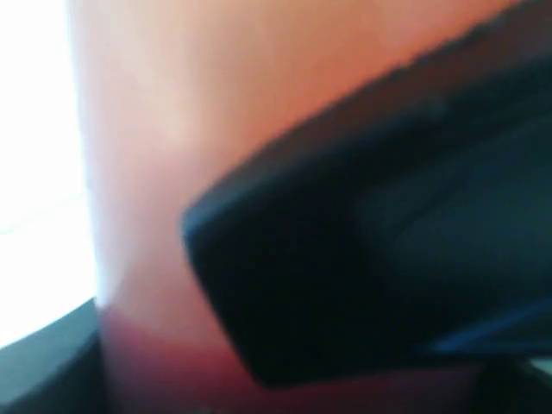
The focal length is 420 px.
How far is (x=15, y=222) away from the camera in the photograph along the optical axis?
39.6 cm

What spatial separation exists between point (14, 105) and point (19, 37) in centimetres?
5.6

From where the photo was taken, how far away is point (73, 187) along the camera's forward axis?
425 mm

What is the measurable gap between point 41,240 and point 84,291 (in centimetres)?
10.1

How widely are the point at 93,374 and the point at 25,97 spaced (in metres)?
0.354

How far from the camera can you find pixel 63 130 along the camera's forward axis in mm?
398

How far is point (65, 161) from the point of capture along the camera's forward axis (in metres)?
0.409

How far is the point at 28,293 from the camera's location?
31.9 cm

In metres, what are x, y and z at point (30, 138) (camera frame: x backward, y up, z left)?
(-0.379, 0.044, 0.216)

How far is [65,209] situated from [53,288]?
11.9cm

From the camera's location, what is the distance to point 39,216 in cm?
41.1

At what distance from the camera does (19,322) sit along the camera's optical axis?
0.966ft

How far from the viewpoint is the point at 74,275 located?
329mm

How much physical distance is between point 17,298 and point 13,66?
7.32 inches

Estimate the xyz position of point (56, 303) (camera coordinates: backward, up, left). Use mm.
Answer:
(-306, -82, 155)

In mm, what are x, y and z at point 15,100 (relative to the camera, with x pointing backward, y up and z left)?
(-360, 74, 218)

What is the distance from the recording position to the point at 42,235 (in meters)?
0.386
